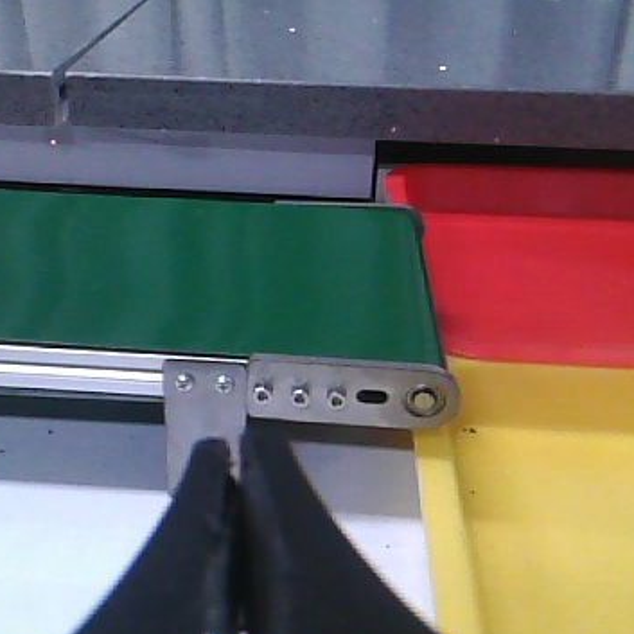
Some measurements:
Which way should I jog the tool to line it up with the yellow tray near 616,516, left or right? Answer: right
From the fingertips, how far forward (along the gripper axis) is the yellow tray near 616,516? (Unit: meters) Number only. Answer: 0.204
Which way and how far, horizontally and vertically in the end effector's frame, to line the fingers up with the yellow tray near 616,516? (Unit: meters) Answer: right: 0.152 and down: 0.151
